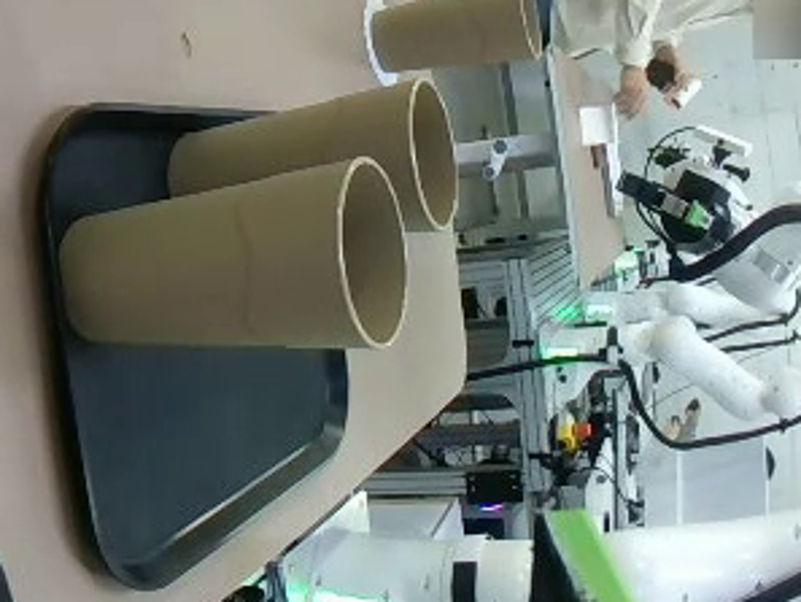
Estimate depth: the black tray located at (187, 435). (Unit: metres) About 0.569 metres.
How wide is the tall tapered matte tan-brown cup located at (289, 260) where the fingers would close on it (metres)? Maybe 0.071 metres.
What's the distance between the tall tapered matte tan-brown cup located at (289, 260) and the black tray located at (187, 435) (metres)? Looks like 0.207 metres.
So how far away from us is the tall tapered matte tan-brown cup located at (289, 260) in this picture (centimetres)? Somewhere near 41.0 centimetres.
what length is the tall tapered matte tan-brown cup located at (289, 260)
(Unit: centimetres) Roughly 16.8 centimetres.
